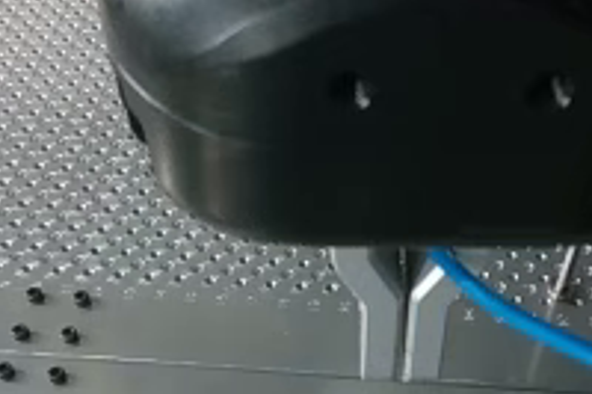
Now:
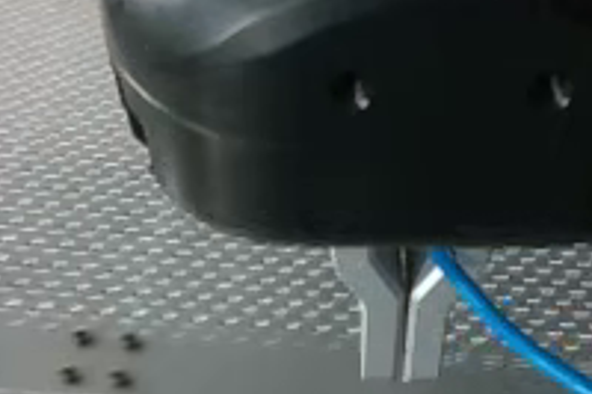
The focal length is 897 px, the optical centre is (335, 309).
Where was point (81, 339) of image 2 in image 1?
[33, 296]
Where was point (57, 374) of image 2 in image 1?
[7, 331]
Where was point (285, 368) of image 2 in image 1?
[232, 324]
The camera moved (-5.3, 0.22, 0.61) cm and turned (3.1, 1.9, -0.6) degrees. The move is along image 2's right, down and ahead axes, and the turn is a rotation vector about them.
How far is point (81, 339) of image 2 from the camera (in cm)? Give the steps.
Match in image 1: (33, 296)
Lens distortion: small
Without the rotation = (33, 296) rotated by (-3.1, -1.9, 0.6) degrees = (-1, 341)
Disparity in x = -1 − 81 = -82 px
Pixels from centre = -1 − 335 = -336 px
Depth = (focal length × move right − pixels from centre × move ahead) ÷ disparity = (897 × (-5.3) − (-336) × 0.61) ÷ (-82) = (-4754.1 − (-204.96)) ÷ (-82) = -4549.14 ÷ (-82) = 55.5 cm
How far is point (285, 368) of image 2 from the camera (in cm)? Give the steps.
Match in image 1: (232, 324)
Lens distortion: small
Without the rotation = (232, 324) rotated by (-3.1, -1.9, 0.6) degrees = (201, 372)
Disparity in x = 201 − 285 = -84 px
Pixels from centre = 201 − 335 = -134 px
Depth = (focal length × move right − pixels from centre × move ahead) ÷ disparity = (897 × (-5.3) − (-134) × 0.61) ÷ (-84) = (-4754.1 − (-81.74)) ÷ (-84) = -4672.36 ÷ (-84) = 55.6 cm
